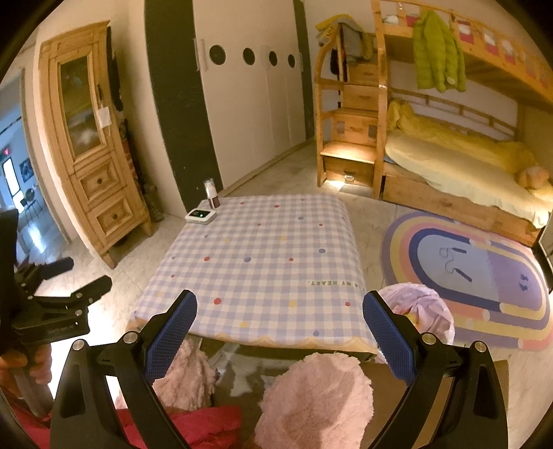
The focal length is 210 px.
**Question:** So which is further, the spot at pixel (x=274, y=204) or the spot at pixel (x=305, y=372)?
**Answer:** The spot at pixel (x=274, y=204)

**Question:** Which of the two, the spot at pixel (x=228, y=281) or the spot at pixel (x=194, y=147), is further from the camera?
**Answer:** The spot at pixel (x=194, y=147)

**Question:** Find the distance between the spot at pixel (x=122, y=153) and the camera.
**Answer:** About 94.9 centimetres

